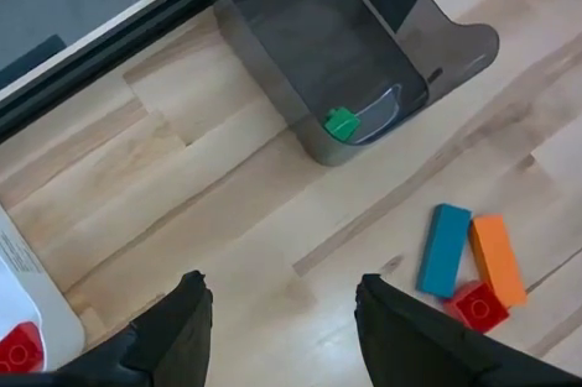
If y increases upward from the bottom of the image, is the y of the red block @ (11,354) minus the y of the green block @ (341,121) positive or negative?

negative

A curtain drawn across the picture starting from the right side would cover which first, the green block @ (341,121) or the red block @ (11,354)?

the green block

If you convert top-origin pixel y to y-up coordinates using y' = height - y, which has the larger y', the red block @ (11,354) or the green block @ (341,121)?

the green block

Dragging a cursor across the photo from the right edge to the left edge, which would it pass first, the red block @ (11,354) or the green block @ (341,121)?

the green block

